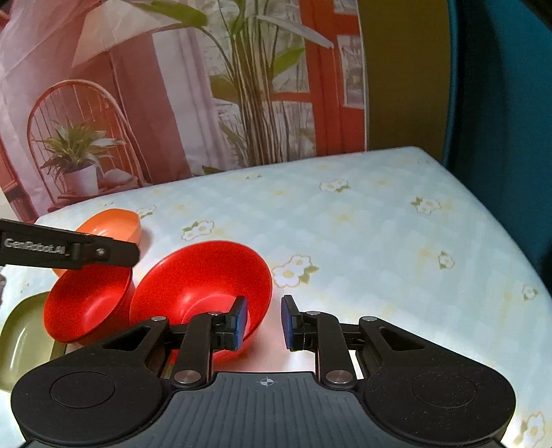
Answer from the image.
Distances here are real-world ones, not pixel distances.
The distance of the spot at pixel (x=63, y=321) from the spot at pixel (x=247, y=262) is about 21.5 cm.
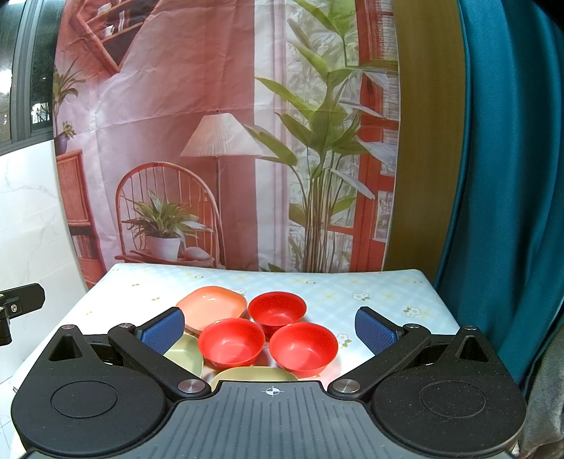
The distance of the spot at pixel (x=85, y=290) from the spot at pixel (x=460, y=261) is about 162.6 cm.
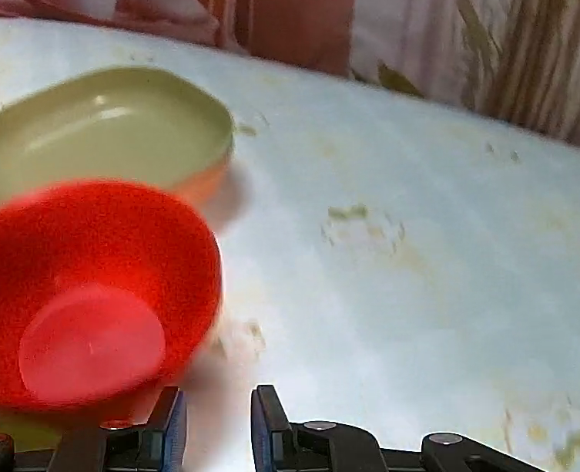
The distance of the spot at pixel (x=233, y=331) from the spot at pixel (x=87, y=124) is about 19.7 cm.
